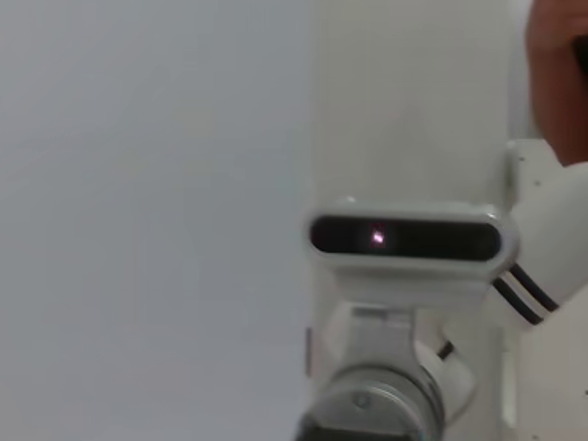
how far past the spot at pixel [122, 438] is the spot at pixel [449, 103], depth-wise 0.632 metres.
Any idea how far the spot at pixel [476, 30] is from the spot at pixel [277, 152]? 0.747 metres.
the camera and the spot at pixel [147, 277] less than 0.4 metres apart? No.
